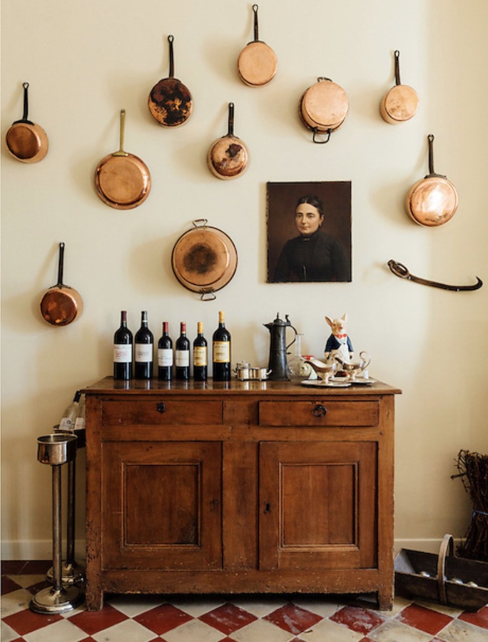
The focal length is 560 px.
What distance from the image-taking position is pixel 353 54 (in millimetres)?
3072

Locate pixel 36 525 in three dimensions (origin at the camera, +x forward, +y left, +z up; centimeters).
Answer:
(304, 112, -110)

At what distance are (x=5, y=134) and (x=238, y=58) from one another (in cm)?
133

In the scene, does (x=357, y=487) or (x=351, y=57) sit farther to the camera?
(x=351, y=57)

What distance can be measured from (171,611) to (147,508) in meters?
0.47

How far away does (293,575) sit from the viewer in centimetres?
248

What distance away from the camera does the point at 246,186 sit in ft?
10.0

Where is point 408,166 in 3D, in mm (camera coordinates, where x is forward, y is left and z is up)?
(3082, -903, 844)

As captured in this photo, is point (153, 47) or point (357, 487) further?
point (153, 47)

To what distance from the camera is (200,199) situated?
3.06m

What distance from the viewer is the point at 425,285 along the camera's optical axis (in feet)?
10.1

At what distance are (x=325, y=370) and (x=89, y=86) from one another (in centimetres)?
199

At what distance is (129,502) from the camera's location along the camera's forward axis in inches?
97.9

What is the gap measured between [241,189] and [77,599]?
2172 mm

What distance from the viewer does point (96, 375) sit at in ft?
9.99

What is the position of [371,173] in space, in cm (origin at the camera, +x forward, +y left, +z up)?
(307, -70, 81)

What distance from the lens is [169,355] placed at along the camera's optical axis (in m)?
2.88

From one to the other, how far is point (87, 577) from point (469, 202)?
269 centimetres

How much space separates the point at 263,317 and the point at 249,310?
0.28 ft

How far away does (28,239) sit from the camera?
3051 millimetres
